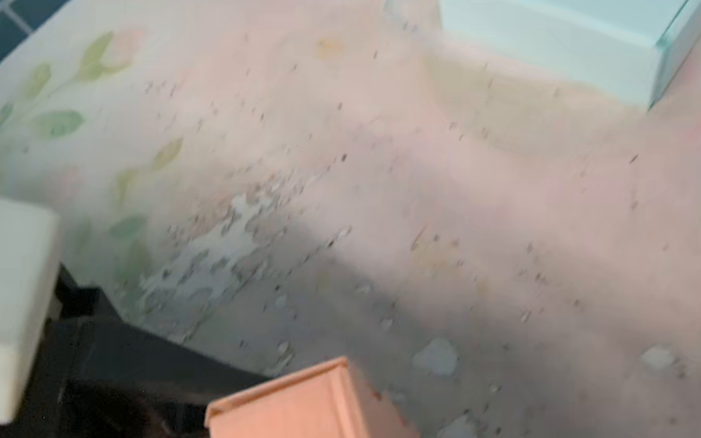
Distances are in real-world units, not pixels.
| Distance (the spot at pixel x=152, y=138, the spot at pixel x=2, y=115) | 0.17 m |
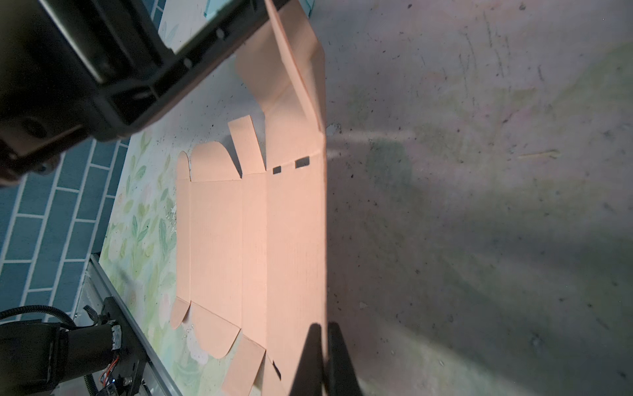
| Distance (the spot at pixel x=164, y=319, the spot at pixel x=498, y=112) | 0.42 m |
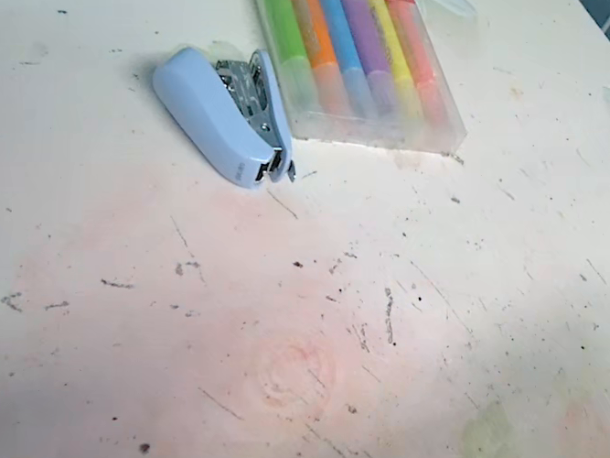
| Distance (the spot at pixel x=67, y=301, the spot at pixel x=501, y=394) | 0.18 m |
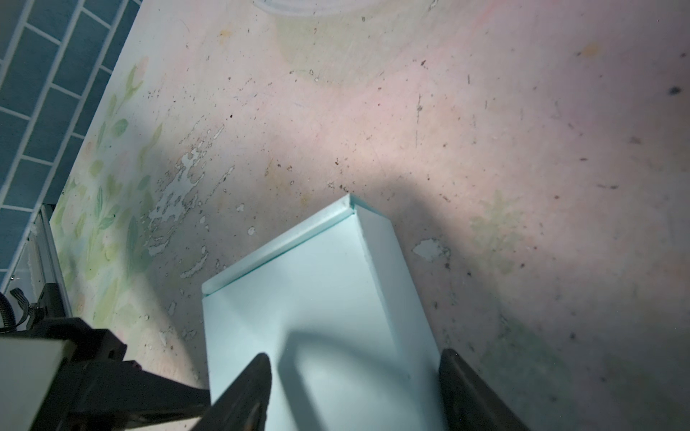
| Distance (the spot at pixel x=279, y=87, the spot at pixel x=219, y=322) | 0.17 m |
